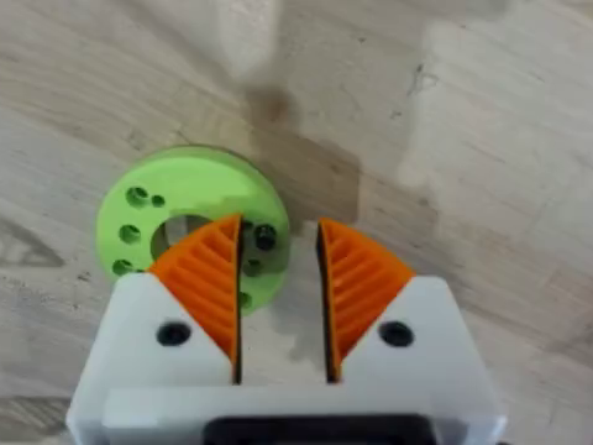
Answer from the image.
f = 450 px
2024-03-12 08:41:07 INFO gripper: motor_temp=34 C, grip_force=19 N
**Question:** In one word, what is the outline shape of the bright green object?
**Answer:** Round

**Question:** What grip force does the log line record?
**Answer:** The log line records a grip force of 19 N.

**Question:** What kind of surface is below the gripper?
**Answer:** A light wooden surface

**Question:** Camera-wise, the spot at pixel 201,55 or the spot at pixel 583,339, which is closer?
**Answer:** the spot at pixel 201,55

**Question:** Which is closer to the camera if you compare the spot at pixel 25,323 and the flat round green disc at 169,209?
**Answer:** the flat round green disc at 169,209

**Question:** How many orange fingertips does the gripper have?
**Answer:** Two

